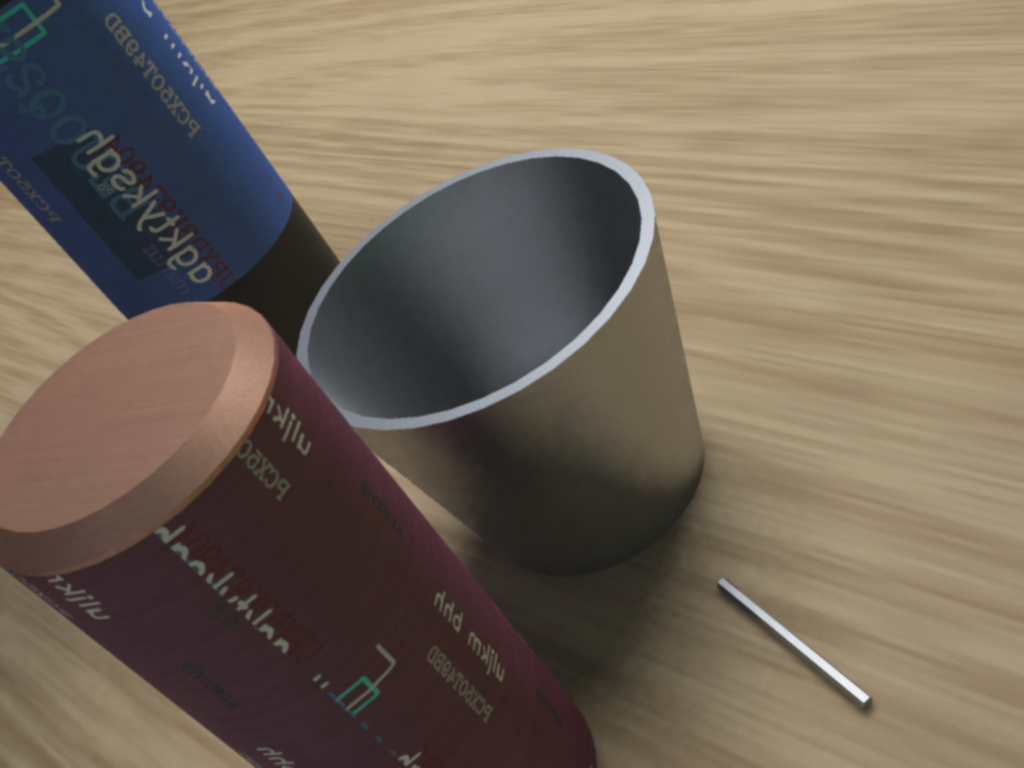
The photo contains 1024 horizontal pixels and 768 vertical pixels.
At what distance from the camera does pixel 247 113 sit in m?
0.594

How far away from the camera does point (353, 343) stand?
0.929 feet

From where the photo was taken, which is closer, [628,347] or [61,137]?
[628,347]

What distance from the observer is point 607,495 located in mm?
257

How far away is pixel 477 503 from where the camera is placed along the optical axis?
255mm

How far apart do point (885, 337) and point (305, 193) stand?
29.0cm

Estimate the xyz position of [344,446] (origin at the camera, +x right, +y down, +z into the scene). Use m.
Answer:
(-0.026, 0.010, 0.176)

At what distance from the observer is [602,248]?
286 mm

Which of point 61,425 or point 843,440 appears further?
point 843,440

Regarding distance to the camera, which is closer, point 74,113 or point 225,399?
point 225,399

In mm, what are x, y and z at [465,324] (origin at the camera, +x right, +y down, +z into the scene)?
(-13, -16, 306)

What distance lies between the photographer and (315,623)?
0.170 metres

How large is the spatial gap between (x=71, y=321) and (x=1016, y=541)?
42.0 centimetres

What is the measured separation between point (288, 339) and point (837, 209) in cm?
19.4

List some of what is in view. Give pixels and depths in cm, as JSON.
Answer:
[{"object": "cup", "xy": [493, 319], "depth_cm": 30.9}]

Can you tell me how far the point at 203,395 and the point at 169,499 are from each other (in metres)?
0.016

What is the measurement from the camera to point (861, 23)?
0.397 metres

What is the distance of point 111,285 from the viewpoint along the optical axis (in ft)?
1.251
